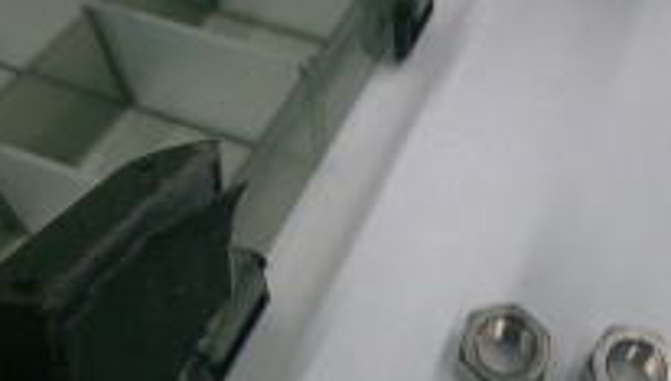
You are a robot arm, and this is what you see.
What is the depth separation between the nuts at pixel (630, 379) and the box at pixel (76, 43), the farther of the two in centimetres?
3.5 cm
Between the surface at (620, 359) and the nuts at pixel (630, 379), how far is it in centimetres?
0.5 cm
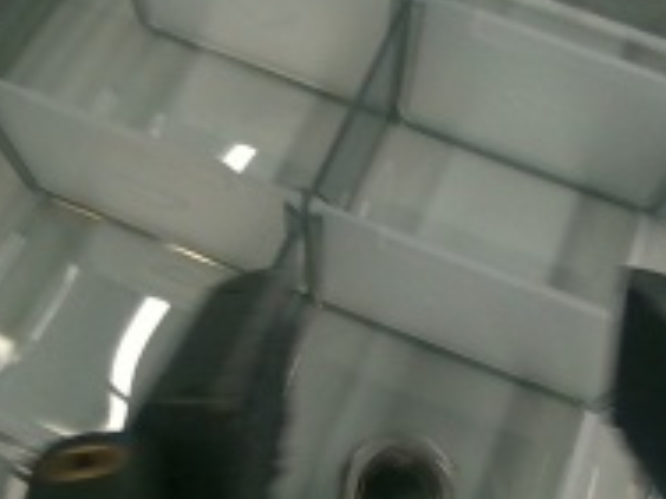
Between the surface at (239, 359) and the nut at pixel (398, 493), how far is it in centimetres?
7.6 cm
